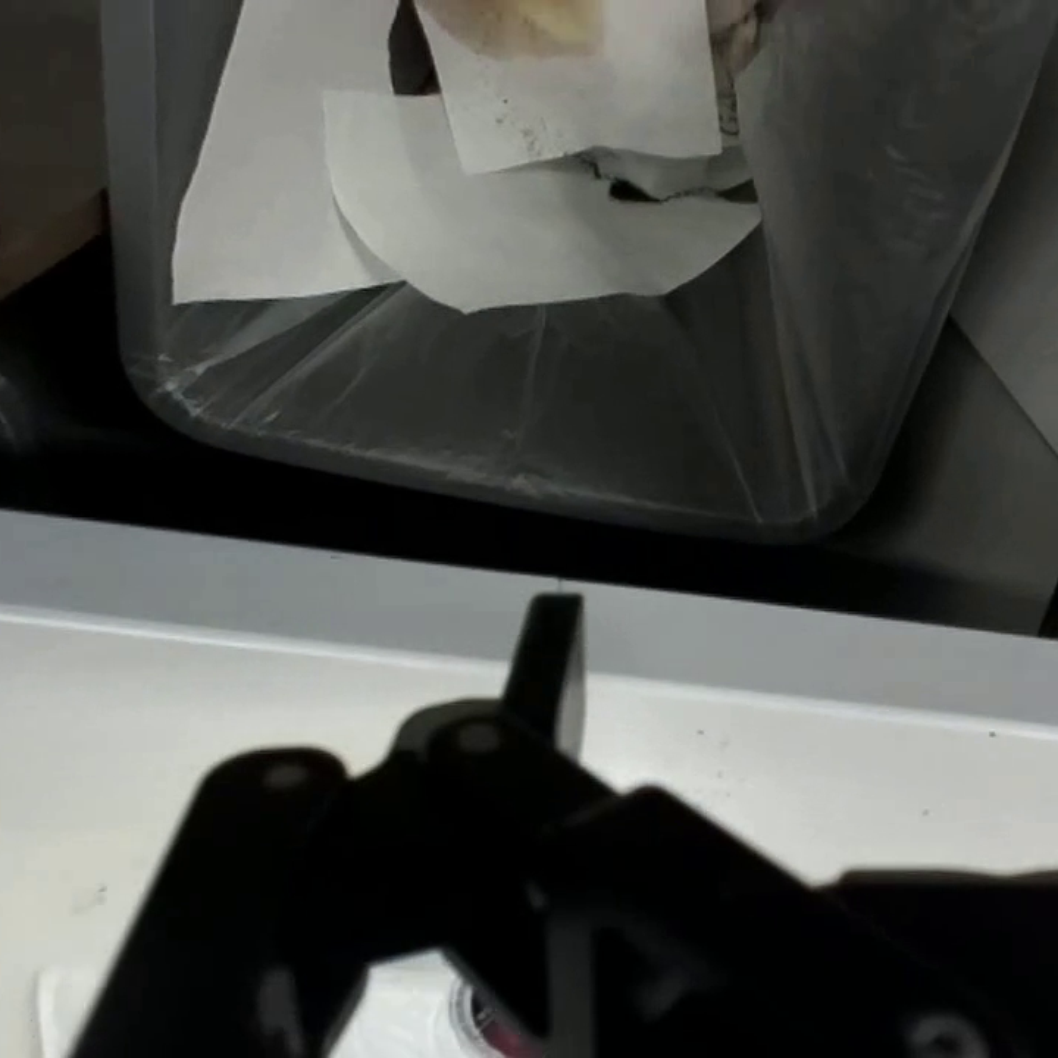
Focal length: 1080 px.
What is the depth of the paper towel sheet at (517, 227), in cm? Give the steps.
Actual size: about 21.7 cm
Endpoints: (329, 164), (683, 283)
Size in the image = sqrt((683 - 329)^2 + (283 - 164)^2) = 373 px
Distance from the camera = focal length * actual size / size in the image = 1080 * 21.7 / 373 = 62.8 cm
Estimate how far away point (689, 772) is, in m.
0.26
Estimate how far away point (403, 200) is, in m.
0.62
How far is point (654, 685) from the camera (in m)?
0.25
